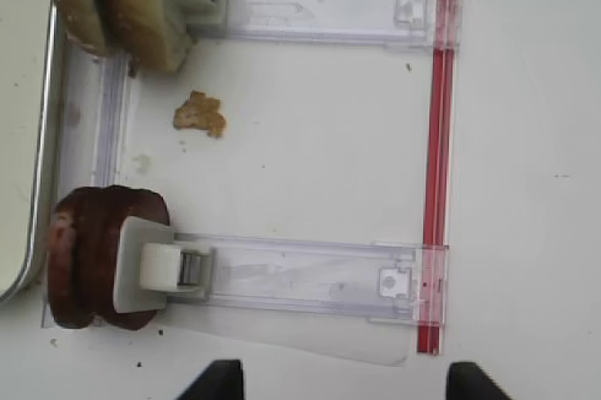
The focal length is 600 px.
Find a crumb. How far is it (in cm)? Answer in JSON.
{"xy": [200, 113], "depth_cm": 29.8}
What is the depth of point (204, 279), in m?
0.28
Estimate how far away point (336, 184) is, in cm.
29.2
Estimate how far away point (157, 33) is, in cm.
24.4
